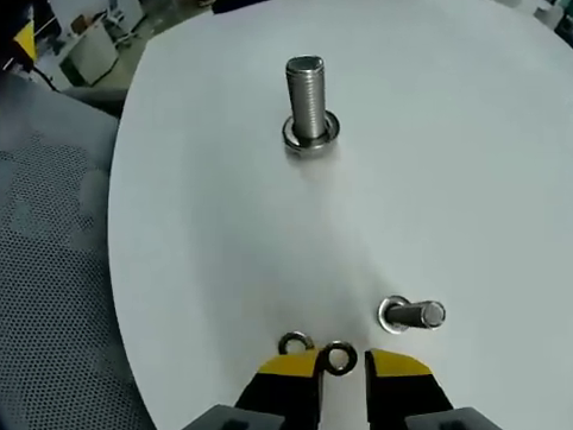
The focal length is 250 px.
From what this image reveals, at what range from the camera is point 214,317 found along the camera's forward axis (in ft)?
0.449

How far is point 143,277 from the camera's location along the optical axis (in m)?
0.155

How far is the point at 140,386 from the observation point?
12.5 cm

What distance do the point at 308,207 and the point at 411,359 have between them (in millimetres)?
103

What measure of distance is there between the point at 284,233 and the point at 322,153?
0.061m

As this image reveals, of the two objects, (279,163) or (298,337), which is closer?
(298,337)

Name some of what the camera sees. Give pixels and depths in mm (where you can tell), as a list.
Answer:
- tall threaded stud (309,105): 130 mm
- white table (505,136): 154 mm
- shorter bolt (413,315)

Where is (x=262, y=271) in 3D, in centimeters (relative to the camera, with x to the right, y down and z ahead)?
(-1.5, 3.2, 14.3)

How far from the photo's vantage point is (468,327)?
10.8 cm

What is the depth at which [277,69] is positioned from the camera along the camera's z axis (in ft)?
0.710

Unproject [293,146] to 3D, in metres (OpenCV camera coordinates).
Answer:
(0.003, -0.044, 0.157)

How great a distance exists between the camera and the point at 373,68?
0.201m

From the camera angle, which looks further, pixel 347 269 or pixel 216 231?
pixel 216 231

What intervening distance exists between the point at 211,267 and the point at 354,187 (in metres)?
0.103

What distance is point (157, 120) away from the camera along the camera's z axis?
8.60 inches

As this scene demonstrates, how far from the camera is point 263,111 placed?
0.635 ft

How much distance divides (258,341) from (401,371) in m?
0.080
